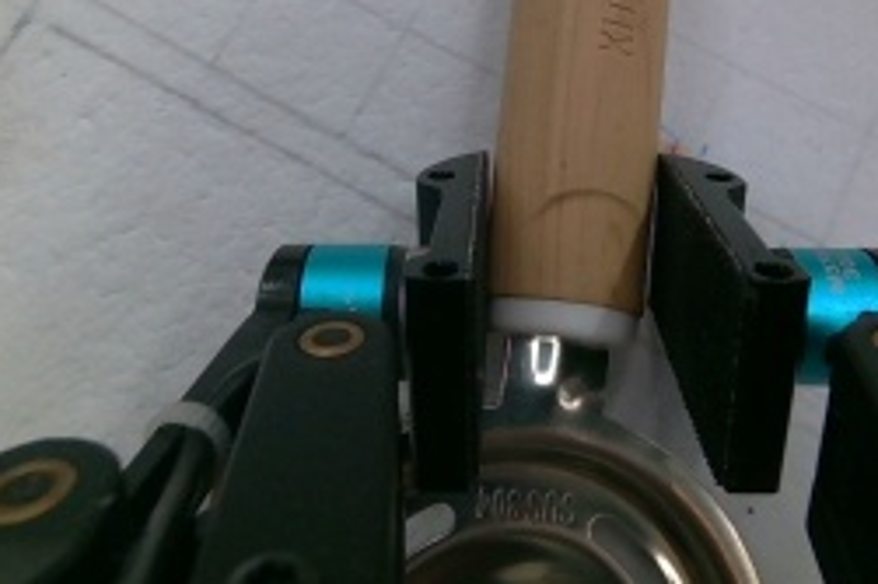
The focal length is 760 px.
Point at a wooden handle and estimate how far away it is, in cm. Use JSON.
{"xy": [585, 68], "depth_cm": 9.0}
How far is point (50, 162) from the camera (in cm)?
11.3
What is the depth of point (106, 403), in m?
0.106
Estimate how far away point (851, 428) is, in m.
0.066
